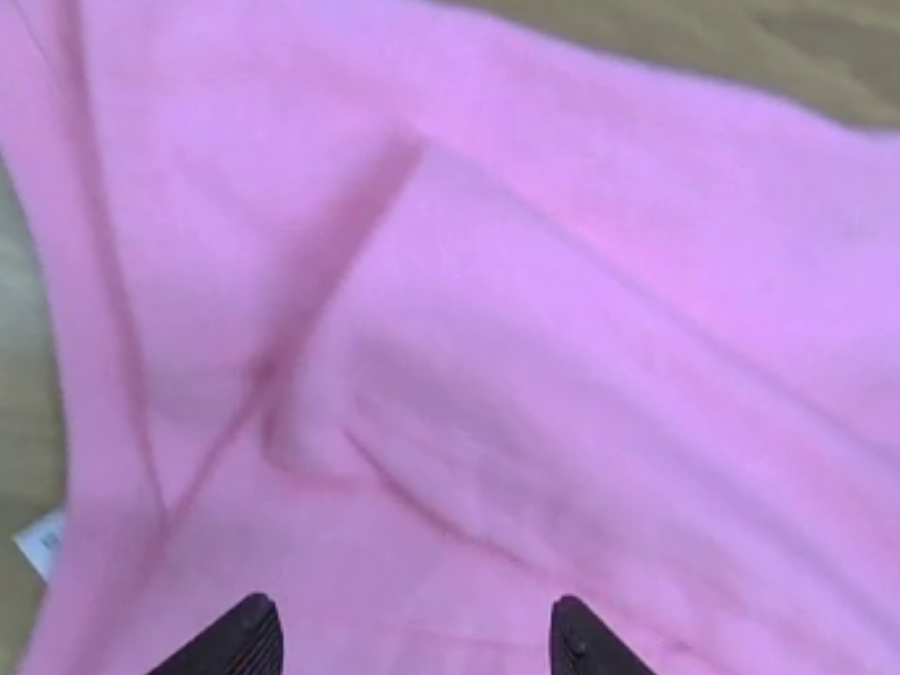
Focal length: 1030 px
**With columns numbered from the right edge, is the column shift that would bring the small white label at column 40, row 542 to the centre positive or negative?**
negative

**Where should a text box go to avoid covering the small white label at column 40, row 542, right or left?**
right

